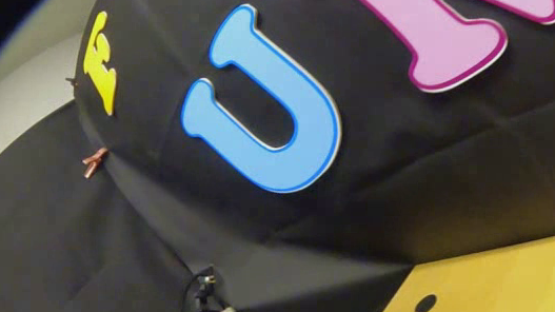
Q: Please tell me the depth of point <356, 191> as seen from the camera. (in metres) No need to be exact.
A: 0.54 m
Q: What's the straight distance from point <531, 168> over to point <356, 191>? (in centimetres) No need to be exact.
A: 28 cm
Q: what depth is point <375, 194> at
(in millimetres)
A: 519 mm
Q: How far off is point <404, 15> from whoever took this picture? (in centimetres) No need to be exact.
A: 33 cm
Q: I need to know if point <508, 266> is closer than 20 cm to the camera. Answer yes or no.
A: No
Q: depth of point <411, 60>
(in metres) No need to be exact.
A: 0.36 m
